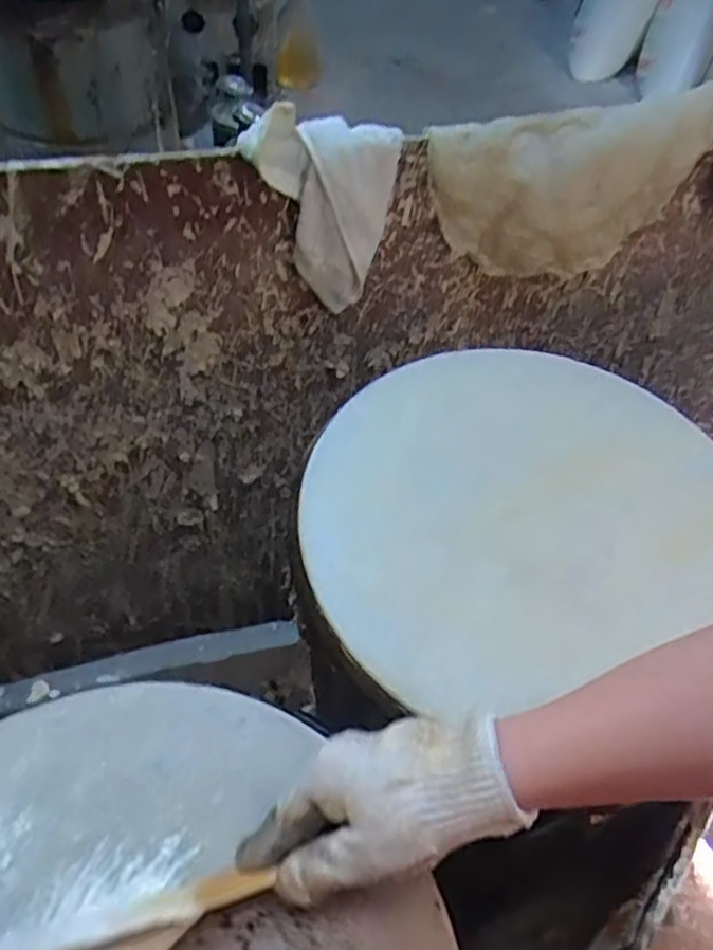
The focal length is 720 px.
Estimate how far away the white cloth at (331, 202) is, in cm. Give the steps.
Opposite edges: (382, 125), (333, 313)
True size ≈ 18.7 cm
Apparent size = √((382 - 333)² + (313 - 125)²) = 194 px
Depth = focal length × true size / apparent size = 720 × 18.7 / 194 = 69.4 cm
